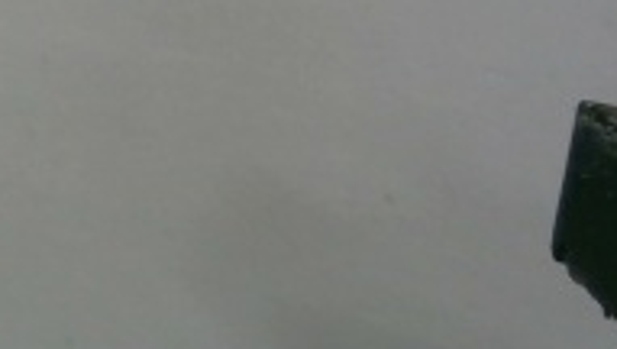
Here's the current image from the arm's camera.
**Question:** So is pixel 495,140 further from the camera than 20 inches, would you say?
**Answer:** No

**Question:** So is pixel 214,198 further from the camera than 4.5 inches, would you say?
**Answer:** Yes

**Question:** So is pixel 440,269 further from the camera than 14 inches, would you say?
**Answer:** No

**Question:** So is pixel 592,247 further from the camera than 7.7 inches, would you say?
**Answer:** No

